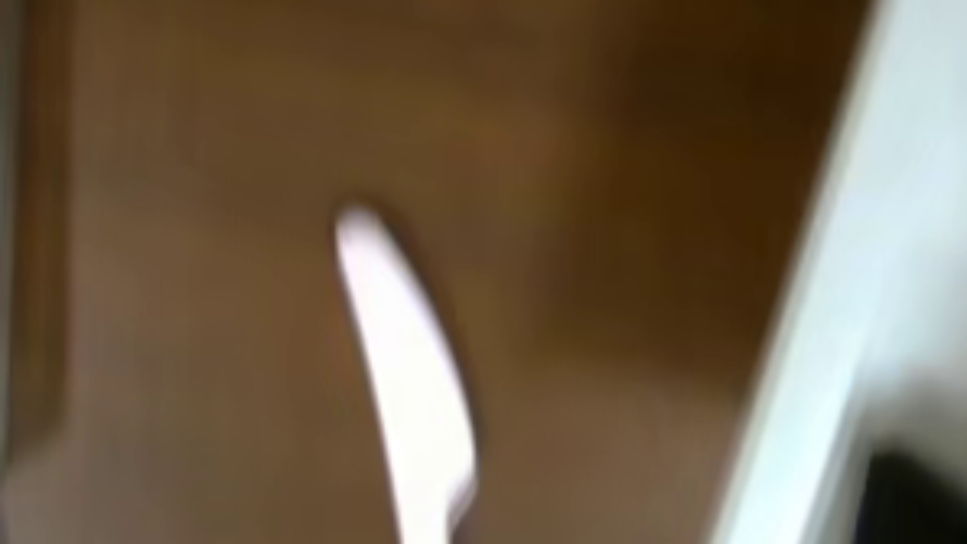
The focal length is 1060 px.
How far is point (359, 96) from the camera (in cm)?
25.1
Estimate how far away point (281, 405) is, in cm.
26.8
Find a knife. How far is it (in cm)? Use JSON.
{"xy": [418, 399], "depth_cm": 26.5}
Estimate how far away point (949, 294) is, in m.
0.251
